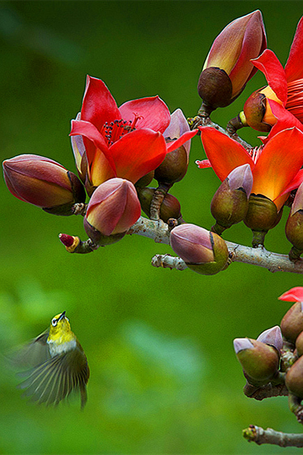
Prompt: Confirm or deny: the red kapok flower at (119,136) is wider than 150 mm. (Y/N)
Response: N

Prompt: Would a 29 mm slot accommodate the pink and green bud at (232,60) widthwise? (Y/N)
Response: N

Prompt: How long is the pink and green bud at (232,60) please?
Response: 94 mm

